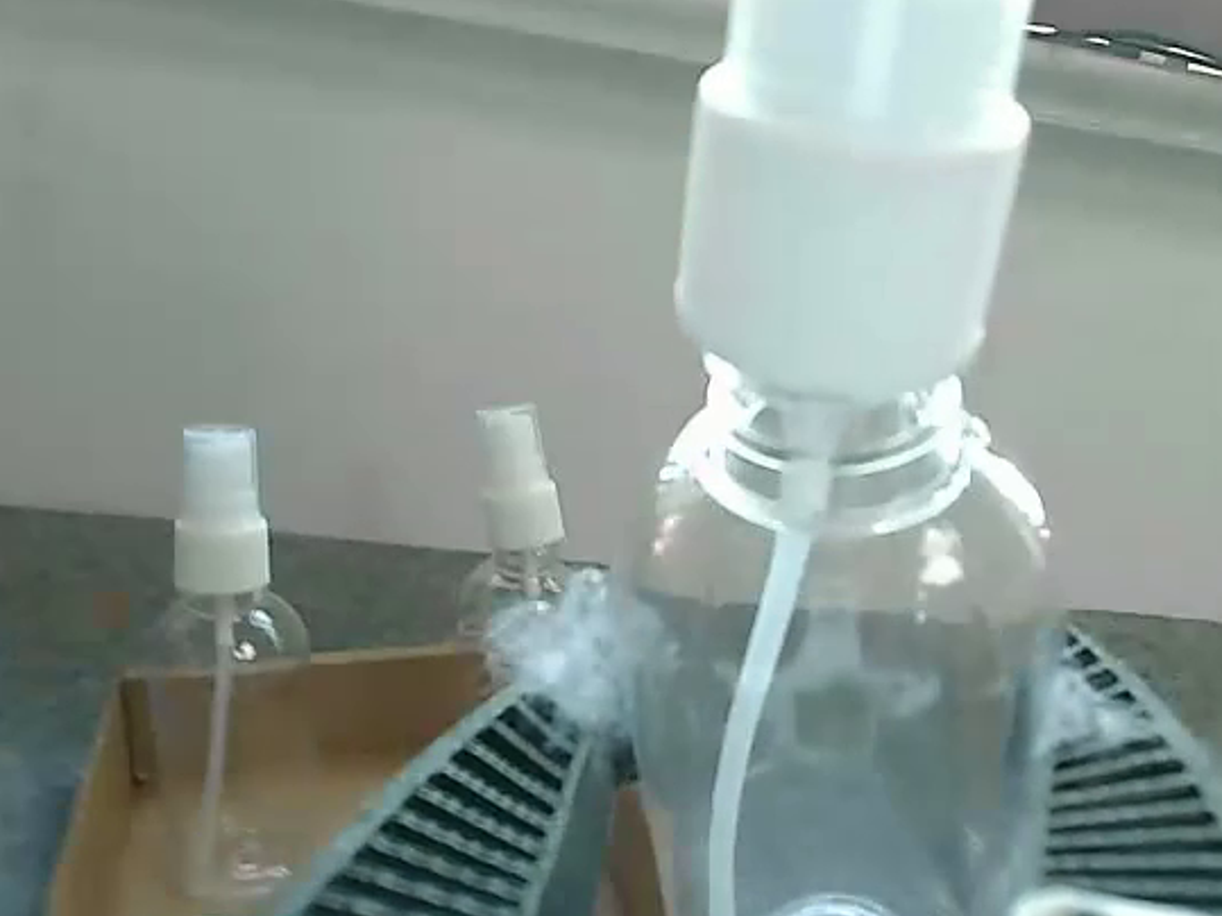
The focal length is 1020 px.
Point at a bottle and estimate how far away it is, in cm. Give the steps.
Position in the image: (227, 651)
Edges: (145, 676), (307, 662)
Apparent size = sqrt((307 - 145)^2 + (676 - 662)^2) = 163 px
True size: about 4.8 cm
Distance = focal length * true size / apparent size = 1020 * 4.8 / 163 = 30.0 cm
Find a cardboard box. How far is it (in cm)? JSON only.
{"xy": [375, 708], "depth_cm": 36.1}
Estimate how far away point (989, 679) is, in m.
0.100
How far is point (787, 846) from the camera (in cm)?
10.6
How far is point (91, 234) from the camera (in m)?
0.447
